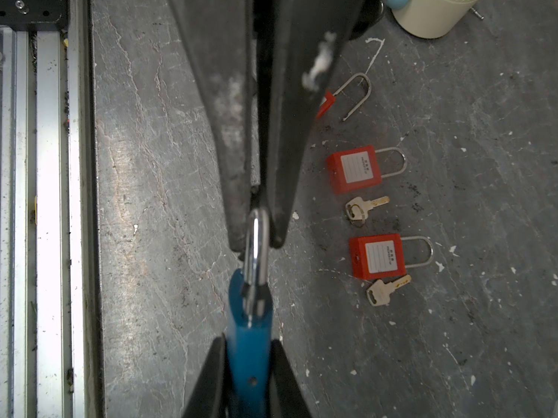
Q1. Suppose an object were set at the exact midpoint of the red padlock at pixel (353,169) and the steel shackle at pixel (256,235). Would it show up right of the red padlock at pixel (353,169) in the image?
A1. no

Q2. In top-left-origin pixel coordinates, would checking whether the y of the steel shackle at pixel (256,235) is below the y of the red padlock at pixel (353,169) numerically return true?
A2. no

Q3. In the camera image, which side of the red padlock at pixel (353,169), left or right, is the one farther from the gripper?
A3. right

